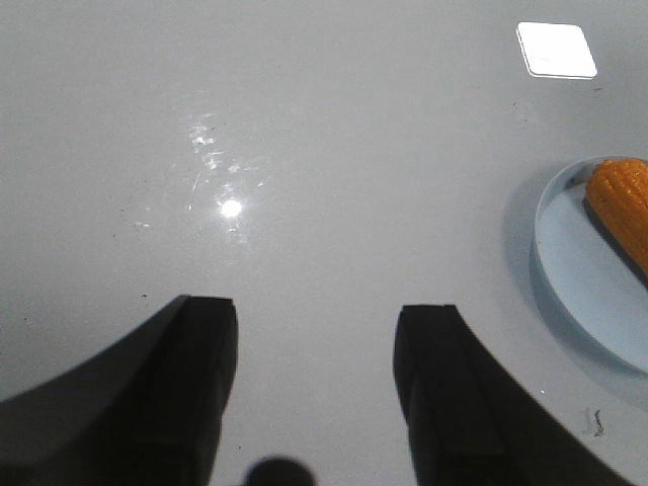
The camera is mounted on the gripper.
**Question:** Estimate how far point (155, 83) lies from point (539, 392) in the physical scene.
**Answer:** approx. 38.5 cm

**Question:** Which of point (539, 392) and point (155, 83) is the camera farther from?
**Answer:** point (155, 83)

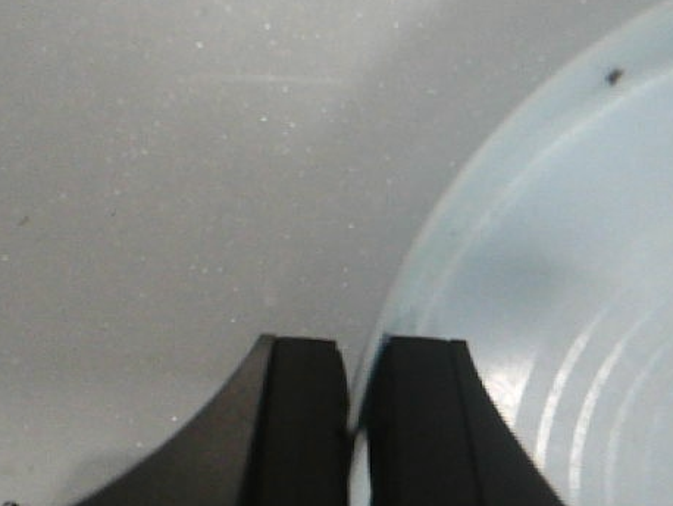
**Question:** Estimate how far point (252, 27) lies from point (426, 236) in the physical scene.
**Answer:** approx. 4.8 cm

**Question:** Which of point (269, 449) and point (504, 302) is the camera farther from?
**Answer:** point (504, 302)

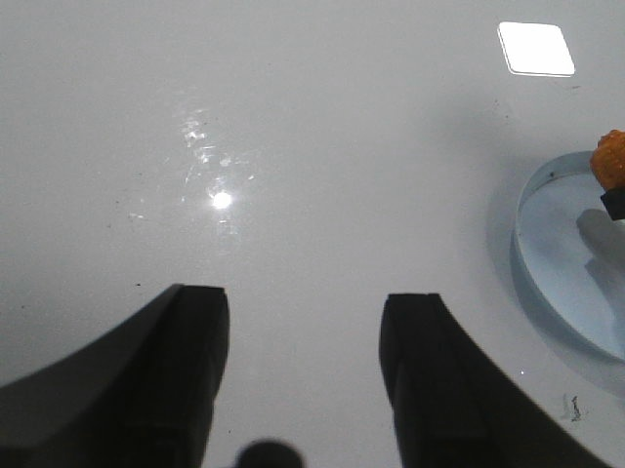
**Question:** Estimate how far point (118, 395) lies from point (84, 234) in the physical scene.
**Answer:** approx. 31.1 cm

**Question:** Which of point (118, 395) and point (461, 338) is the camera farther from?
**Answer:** point (461, 338)

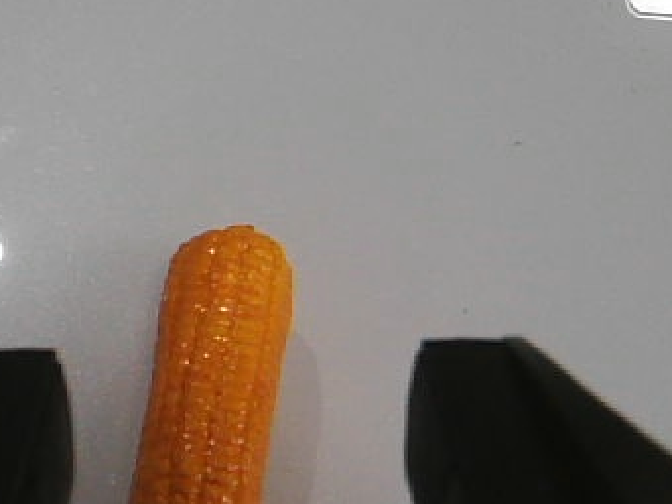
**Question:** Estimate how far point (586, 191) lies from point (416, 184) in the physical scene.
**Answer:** approx. 6.8 cm

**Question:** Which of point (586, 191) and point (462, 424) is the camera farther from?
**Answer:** point (586, 191)

